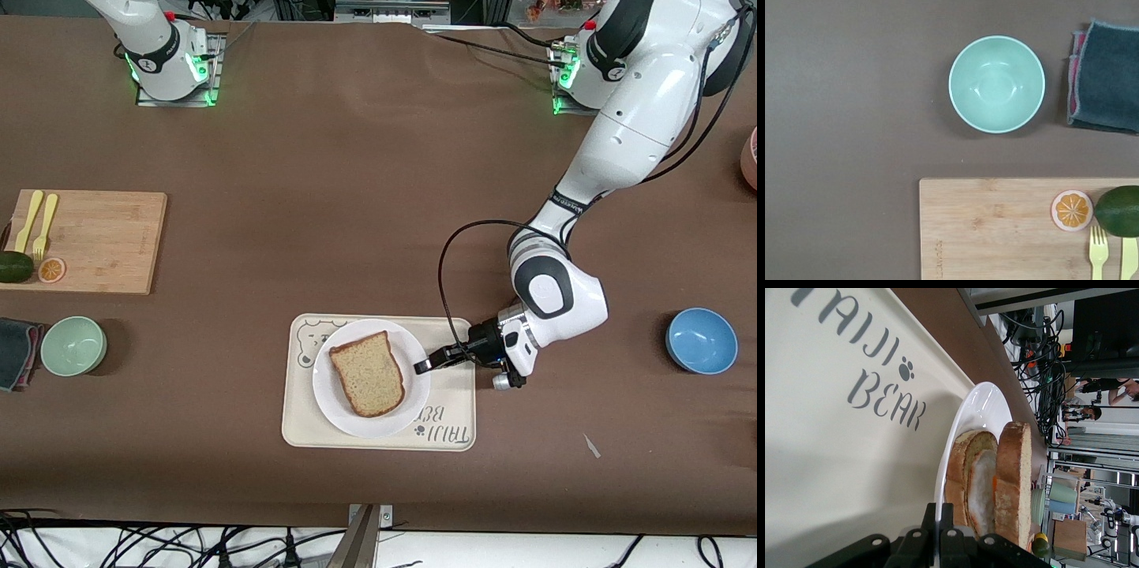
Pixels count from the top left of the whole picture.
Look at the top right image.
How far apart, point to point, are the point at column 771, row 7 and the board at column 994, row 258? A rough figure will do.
Around 47 cm.

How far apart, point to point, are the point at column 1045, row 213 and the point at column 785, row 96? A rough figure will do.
Around 40 cm.

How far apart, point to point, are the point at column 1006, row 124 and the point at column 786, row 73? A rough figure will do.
Around 32 cm.

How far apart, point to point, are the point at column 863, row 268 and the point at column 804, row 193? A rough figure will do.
Around 14 cm.

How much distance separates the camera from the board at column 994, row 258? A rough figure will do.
54 cm or so.

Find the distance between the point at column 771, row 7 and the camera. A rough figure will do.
Depth: 56 cm.

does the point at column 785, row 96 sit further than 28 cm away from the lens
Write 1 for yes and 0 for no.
1

